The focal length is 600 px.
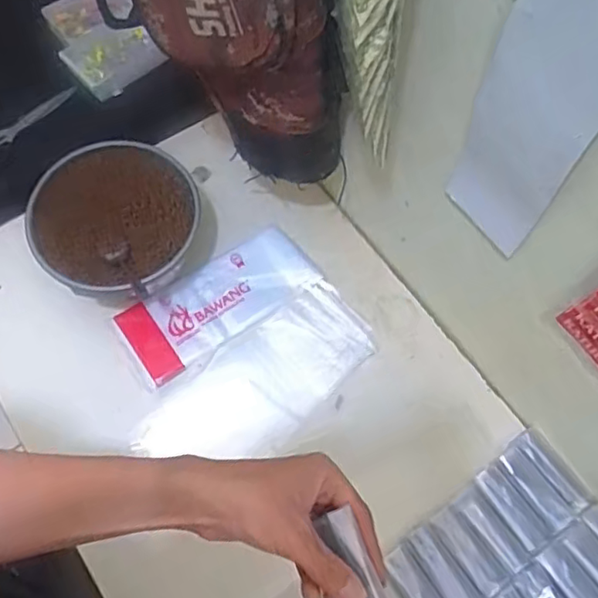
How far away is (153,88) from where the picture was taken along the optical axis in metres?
0.901

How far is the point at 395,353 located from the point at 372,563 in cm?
36.7

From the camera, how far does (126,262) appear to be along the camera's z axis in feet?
2.392

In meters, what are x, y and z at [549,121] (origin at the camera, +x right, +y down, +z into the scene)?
(0.178, -0.126, 0.425)

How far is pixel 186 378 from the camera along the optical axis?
73.0cm

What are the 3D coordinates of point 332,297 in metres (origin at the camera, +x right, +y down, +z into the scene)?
(0.043, -0.002, 0.769)

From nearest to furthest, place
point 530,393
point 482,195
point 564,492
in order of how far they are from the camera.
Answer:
1. point 482,195
2. point 564,492
3. point 530,393

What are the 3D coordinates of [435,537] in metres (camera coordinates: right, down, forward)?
(0.149, 0.261, 0.656)

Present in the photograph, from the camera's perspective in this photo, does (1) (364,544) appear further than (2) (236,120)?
No

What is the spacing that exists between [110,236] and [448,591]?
0.560 m

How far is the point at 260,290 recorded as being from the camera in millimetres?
768

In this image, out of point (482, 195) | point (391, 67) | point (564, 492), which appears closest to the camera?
point (391, 67)

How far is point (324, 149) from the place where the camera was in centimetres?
69.8

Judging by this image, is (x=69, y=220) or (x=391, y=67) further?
(x=69, y=220)

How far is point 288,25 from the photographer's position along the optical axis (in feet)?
1.678

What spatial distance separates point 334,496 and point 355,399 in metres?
0.306

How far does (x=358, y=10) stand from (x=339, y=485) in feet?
1.136

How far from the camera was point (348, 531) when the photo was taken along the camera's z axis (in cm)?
41.4

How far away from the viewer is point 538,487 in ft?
2.224

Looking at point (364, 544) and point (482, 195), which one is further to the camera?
point (482, 195)

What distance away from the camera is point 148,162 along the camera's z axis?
74.2 cm

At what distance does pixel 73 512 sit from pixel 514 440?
0.503m

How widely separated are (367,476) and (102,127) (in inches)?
25.02
